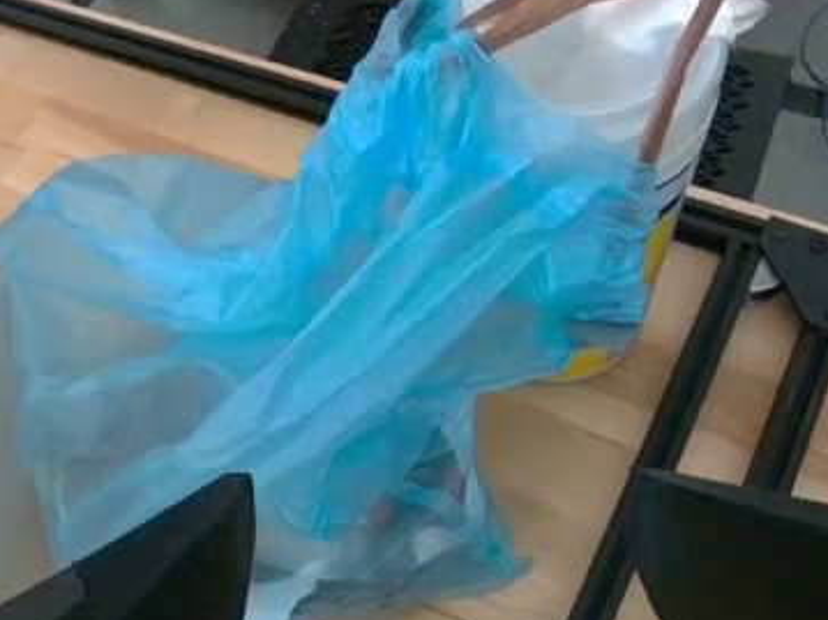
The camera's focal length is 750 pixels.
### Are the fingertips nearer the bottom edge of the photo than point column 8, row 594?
No.

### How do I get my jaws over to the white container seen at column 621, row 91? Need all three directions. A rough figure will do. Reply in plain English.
8 cm to the right, 6 cm up and 18 cm forward in the hand's frame.

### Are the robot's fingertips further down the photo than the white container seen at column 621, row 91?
Yes.

